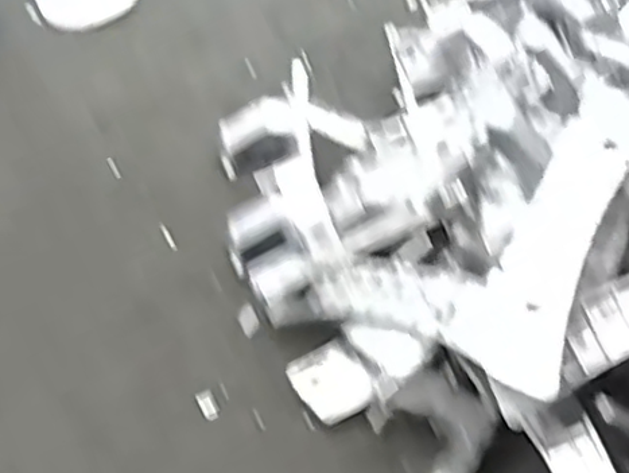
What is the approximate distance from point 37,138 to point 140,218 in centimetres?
9.6

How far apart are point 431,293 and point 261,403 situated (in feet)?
0.370

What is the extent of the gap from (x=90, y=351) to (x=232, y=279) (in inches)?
3.34

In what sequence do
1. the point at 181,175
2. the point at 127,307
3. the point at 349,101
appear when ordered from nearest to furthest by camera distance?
the point at 127,307 → the point at 181,175 → the point at 349,101

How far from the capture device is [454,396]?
0.393 metres

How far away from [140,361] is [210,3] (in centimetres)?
30.5

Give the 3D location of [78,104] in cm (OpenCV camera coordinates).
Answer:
(-15.4, -8.6, 55.4)

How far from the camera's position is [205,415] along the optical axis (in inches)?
16.78

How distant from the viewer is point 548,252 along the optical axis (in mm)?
346

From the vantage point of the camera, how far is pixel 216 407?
16.89 inches

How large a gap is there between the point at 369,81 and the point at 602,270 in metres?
0.237

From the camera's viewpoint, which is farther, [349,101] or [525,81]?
[349,101]

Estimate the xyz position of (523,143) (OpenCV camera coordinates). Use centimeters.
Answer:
(9.1, -4.1, 36.7)

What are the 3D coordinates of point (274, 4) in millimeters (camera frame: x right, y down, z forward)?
(-30, -174, 632)

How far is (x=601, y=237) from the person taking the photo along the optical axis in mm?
409

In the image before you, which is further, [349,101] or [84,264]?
[349,101]

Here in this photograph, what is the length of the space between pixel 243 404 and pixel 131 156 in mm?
186

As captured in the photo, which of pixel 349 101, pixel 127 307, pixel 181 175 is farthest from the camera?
pixel 349 101

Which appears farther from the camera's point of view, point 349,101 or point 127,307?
point 349,101

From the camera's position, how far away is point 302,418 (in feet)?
1.392

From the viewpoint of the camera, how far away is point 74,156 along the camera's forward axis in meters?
0.529

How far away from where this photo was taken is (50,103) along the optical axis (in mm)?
555

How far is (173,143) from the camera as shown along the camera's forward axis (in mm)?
536
